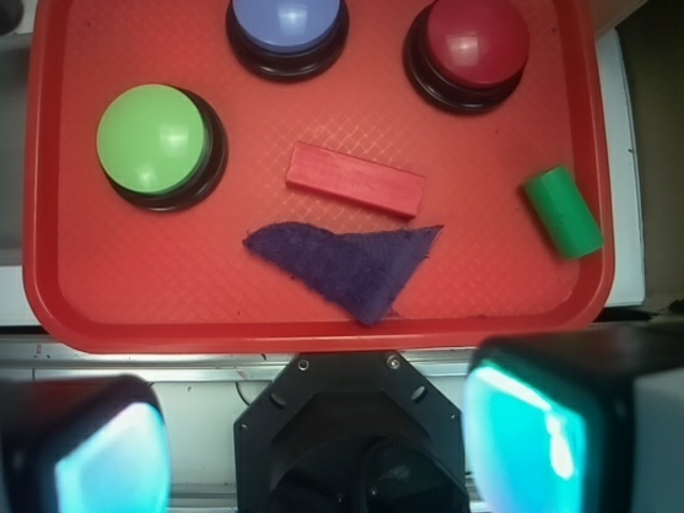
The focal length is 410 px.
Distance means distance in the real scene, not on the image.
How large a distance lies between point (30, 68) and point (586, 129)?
405 millimetres

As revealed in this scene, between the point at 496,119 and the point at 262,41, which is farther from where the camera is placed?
the point at 496,119

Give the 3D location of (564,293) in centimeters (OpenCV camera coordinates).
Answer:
(16.2, 2.7, 29.6)

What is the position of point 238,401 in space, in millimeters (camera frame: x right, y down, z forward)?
(-72, 102, 278)

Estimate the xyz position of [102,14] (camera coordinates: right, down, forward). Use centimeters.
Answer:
(-17.9, -18.2, 27.8)

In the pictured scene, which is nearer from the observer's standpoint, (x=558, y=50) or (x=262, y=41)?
(x=262, y=41)

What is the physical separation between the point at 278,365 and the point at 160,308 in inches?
3.61

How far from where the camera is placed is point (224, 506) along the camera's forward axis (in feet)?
0.90

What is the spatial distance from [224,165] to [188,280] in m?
0.08

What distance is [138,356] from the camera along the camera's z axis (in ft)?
0.89

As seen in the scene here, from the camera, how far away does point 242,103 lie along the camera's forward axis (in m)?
0.28

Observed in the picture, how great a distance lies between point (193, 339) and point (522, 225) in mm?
244

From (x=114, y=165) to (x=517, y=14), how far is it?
0.28 metres

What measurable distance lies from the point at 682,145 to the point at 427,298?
20.8 centimetres

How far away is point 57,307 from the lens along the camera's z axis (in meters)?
0.26

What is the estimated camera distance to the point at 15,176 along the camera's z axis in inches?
11.12

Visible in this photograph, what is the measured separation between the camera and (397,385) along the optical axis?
271mm

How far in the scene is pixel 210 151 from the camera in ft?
0.84

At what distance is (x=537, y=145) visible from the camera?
0.981 feet

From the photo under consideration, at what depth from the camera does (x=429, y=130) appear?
0.962ft
